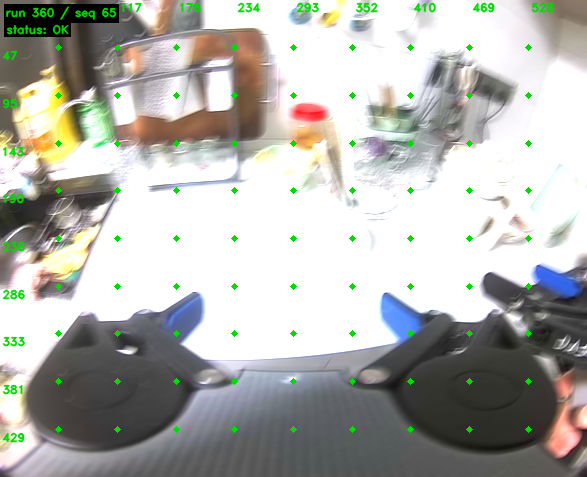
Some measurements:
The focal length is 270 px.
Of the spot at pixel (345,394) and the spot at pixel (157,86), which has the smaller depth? spot at pixel (345,394)
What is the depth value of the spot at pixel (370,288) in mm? 476
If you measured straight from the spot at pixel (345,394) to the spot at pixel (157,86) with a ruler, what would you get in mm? 619
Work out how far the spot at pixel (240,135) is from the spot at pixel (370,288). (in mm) 482
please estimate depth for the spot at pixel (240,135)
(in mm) 667
